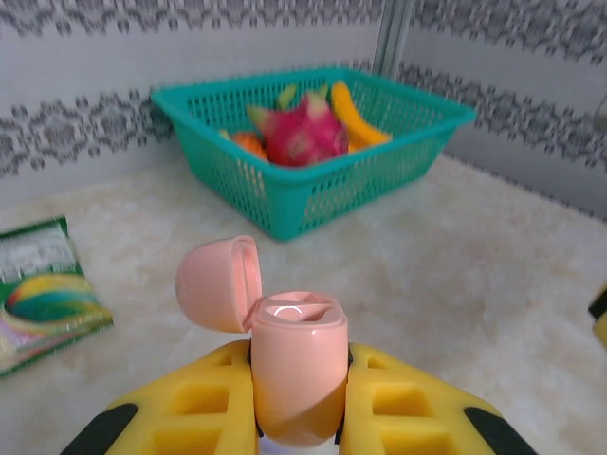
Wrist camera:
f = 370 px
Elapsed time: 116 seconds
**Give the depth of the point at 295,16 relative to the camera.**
About 0.552m.

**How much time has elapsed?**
The elapsed time is 116 seconds.

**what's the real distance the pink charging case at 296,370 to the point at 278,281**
About 0.287m.

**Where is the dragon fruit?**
In the teal basket

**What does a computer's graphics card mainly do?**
It processes and produces the images shown on the screen.

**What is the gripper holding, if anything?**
The gripper is holding a small pink case with its lid open.

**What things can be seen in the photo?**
A teal basket with a dragon fruit and other produce-like items, a small pink case, a green packet and yellow gripper fingers are in view.

